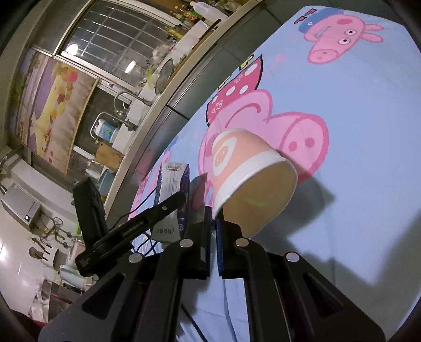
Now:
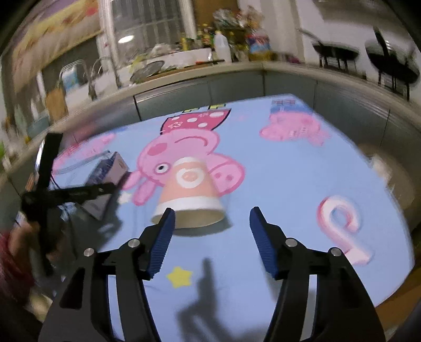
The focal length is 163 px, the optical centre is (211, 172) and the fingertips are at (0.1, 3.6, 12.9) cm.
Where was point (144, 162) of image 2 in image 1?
[204, 168]
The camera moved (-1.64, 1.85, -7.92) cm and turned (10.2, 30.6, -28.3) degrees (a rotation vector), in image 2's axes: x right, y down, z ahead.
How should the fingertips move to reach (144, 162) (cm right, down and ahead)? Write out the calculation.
Same point in image 1: (204, 168)
Lens distortion: too large to triangulate
Depth ≈ 31.7 cm
Right of the camera ≈ -14.1 cm
Down from the camera ≈ -2.0 cm
From the fingertips = (right, down, depth) - fingertips = (-14.1, -2.0, 31.7) - (0.1, 3.6, 12.9) = (-14.2, -5.6, 18.8) cm
Between the fingers? no
